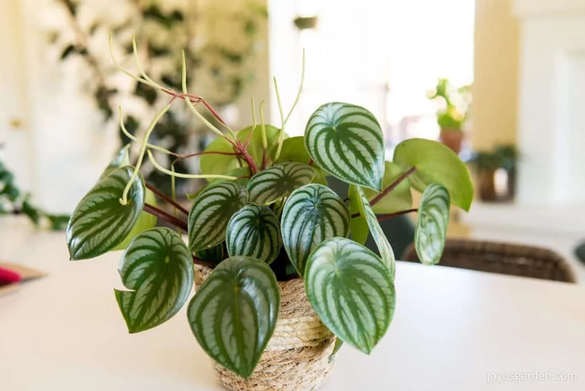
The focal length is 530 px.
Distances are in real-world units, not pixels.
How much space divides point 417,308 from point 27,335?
59 cm

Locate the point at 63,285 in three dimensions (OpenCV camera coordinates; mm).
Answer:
(-439, 172, 1017)

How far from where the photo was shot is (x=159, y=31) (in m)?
3.27

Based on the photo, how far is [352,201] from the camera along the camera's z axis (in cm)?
53

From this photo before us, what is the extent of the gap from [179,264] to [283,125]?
17 cm

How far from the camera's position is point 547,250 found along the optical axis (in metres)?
1.16

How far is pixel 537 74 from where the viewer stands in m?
2.31

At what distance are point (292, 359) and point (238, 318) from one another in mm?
148

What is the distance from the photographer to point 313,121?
0.47 m

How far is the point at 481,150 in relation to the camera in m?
2.57

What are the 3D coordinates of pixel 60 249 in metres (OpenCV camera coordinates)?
(-0.58, 0.14, 1.33)

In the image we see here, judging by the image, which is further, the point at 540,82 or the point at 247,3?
the point at 247,3

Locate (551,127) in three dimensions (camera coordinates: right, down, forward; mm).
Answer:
(1134, -298, 2326)

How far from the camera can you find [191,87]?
3412mm

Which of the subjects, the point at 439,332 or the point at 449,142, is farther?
the point at 449,142

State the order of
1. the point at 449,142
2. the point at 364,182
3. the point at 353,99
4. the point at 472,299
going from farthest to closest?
the point at 353,99 → the point at 449,142 → the point at 472,299 → the point at 364,182

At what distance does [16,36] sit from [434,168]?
248 cm

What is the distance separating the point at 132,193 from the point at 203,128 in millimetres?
2864

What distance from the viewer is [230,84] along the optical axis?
3.37 m

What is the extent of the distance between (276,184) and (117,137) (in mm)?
2705

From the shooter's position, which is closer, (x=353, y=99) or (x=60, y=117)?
(x=60, y=117)

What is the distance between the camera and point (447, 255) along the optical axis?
4.19 feet

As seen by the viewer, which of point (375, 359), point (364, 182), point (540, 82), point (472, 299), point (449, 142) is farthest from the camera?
point (449, 142)
